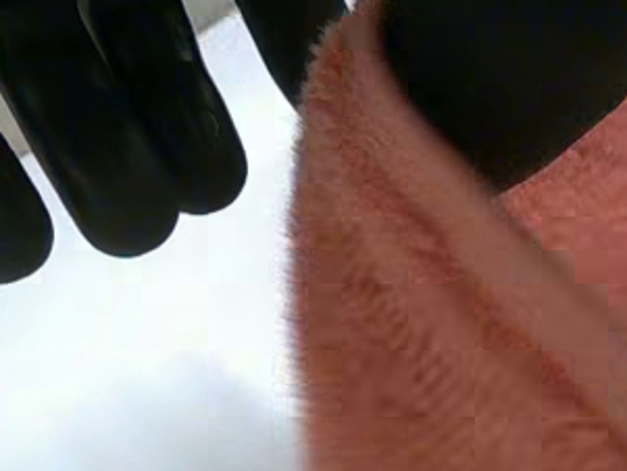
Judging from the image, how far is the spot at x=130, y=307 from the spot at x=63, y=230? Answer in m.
0.131 m
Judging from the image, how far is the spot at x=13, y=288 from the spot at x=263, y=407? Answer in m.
0.220 m
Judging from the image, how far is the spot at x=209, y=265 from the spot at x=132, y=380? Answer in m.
0.072 m
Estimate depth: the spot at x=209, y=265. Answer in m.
0.375 m
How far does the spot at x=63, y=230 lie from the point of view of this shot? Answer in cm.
48.0 cm
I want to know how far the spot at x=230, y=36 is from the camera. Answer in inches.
26.4 in
